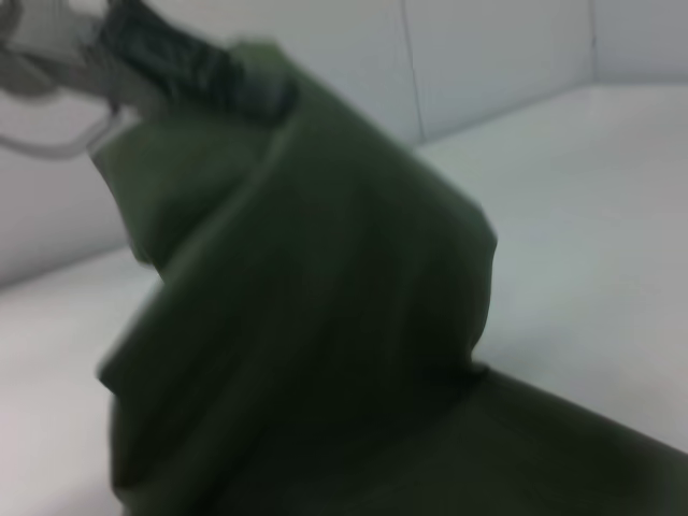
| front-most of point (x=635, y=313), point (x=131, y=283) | Point (x=635, y=313) |
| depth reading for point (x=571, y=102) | 1.01 m |
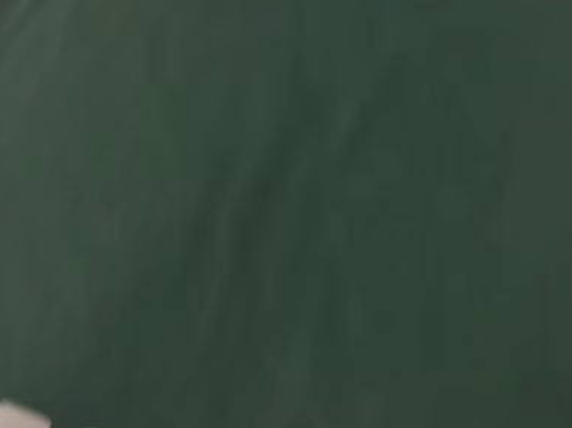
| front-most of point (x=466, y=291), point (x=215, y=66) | Point (x=466, y=291) |
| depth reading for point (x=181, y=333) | 0.34 m |
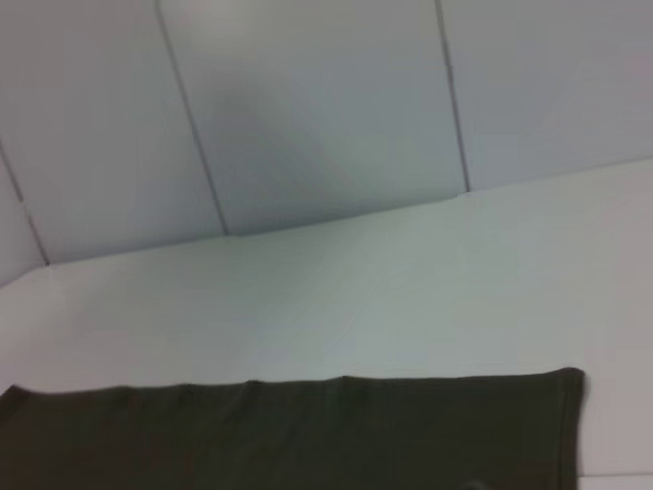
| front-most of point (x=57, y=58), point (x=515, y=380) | Point (x=515, y=380) |
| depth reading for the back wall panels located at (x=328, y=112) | 0.86 m |
